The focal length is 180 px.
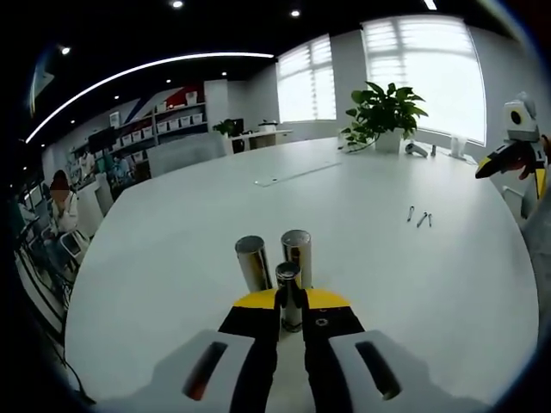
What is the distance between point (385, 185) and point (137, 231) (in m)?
0.533

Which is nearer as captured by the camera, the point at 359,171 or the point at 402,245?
the point at 402,245

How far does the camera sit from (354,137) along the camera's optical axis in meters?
0.721

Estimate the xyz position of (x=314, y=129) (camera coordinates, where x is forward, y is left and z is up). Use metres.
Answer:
(3.224, -0.508, 1.534)

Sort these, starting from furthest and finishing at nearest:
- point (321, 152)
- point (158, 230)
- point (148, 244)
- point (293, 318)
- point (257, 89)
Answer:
point (257, 89), point (321, 152), point (158, 230), point (148, 244), point (293, 318)

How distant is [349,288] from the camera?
148mm

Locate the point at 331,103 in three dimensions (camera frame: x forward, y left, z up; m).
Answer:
(2.752, -0.770, 1.865)

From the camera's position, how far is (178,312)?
12.6cm

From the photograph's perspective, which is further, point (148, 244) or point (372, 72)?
point (372, 72)

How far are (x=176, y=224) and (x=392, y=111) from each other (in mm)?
908

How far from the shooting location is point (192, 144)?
0.834 m

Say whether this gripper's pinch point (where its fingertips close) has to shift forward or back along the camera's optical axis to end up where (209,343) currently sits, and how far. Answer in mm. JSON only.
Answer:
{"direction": "back", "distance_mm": 65}

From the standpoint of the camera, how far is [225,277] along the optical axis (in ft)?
0.561

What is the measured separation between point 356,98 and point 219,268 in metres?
0.942

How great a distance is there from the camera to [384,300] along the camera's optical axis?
0.129 meters

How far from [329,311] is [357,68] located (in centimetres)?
310.1

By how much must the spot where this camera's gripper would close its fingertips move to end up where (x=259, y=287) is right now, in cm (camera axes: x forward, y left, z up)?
(0.8, 2.4, 0.2)

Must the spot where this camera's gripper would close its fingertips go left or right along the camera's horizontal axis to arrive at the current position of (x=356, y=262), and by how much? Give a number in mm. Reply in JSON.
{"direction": "right", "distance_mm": 69}

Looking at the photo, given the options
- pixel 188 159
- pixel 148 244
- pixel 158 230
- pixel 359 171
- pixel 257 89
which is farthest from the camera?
pixel 257 89

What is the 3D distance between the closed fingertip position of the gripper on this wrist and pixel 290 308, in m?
0.011

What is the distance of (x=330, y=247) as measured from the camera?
20.4 cm

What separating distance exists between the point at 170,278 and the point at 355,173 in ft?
1.512

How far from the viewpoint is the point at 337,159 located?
2.029 feet

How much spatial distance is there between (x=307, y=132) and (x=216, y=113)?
2828 millimetres

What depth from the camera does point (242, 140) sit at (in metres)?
3.733

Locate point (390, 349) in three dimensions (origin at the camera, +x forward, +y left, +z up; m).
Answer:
(0.045, -0.039, -0.053)

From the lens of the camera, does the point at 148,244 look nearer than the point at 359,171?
Yes
